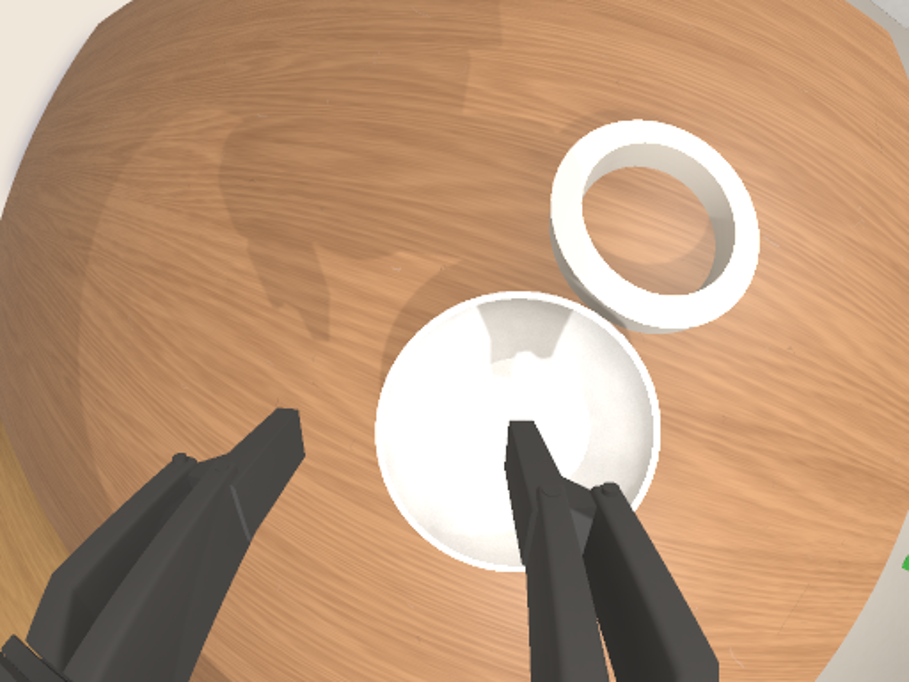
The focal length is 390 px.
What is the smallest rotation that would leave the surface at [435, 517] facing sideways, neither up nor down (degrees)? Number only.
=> 33
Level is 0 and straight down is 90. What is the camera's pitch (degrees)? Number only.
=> 77
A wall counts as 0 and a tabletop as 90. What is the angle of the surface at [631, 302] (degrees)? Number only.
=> 90
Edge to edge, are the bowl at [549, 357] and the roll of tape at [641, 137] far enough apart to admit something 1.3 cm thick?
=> No
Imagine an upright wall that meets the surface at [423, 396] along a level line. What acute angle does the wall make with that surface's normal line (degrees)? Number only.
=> 47
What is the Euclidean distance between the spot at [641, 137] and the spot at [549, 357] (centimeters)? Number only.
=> 11.7
